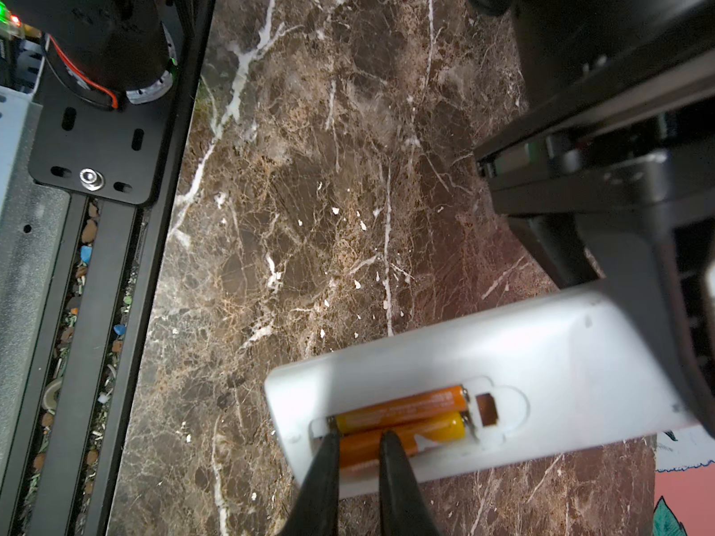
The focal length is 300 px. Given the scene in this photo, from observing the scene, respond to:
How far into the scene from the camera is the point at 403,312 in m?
0.31

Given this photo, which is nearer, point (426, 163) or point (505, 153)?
point (505, 153)

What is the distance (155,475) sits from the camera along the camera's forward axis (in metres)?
0.22

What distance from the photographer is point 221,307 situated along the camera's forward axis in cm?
24.6

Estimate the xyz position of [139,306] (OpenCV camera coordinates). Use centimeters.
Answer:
(-16.4, 2.7, 22.5)

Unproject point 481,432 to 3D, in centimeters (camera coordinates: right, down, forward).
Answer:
(4.0, 4.9, 9.5)

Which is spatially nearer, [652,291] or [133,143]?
[652,291]

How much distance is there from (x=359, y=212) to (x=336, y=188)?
31mm

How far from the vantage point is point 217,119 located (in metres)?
0.26

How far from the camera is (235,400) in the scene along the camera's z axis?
24.5 centimetres

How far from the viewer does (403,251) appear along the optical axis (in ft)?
1.03

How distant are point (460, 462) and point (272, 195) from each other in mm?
235

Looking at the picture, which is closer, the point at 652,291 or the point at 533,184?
the point at 652,291

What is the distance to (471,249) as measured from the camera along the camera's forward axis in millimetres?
349

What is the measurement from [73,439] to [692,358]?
12.80 inches

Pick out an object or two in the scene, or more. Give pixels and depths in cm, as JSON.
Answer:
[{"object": "remote control", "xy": [558, 353], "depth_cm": 8.9}, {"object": "marble table", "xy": [326, 186], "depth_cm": 28.7}]

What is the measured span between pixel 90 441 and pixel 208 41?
0.999 feet

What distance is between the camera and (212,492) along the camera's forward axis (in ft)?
0.77
